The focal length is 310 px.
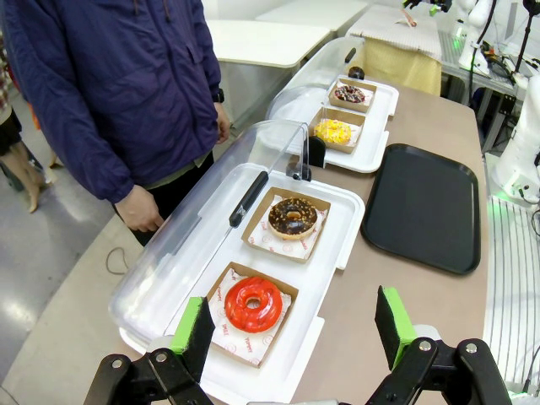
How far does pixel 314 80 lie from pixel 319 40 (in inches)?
31.03

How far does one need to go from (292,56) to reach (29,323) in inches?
77.81

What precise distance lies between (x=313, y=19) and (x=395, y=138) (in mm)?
1410

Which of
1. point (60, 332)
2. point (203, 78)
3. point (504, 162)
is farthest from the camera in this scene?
point (60, 332)

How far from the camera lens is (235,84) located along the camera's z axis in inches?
85.16

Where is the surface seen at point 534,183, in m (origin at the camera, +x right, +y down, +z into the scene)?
(0.861, -0.077, 0.725)

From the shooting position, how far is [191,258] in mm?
560

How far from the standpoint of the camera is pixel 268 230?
1.918ft

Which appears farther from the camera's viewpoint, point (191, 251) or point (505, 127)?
point (505, 127)

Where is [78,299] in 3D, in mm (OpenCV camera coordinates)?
(-1062, 516, 1414)

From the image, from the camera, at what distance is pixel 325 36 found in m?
1.358

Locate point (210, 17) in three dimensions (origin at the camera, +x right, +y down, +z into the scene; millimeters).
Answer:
(-380, -1208, 1665)

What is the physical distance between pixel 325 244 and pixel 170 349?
0.491 m

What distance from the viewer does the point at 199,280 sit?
0.531 meters

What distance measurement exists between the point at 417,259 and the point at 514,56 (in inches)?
90.79

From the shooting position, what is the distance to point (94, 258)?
1.596m

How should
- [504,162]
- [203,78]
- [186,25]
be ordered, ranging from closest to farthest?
[186,25]
[203,78]
[504,162]

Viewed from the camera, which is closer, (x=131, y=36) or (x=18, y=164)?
(x=131, y=36)

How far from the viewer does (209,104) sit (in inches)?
27.64

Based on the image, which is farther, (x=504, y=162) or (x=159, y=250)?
(x=504, y=162)

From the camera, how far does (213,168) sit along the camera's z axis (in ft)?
2.049

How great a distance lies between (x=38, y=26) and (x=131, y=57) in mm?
200

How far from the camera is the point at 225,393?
38.1 cm
